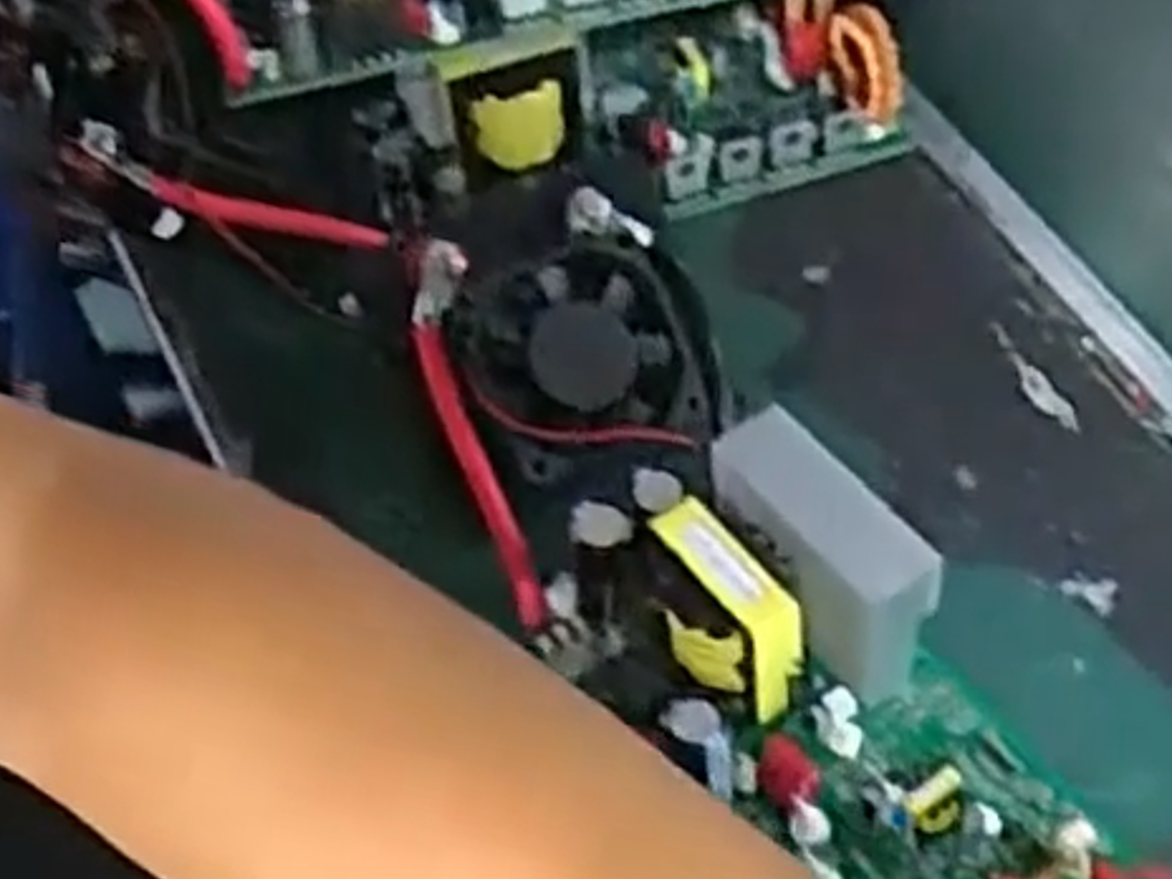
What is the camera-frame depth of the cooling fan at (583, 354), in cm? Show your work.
Opposite edges: (570, 181), (570, 490)
Real span parallel to the image plane ≈ 9.1 cm
Span in the image = 490 - 181 = 309 px
Focal length ≈ 1580 px
Distance = focal length × real span / span in the image = 1580 × 9.1 / 309 = 46.5 cm
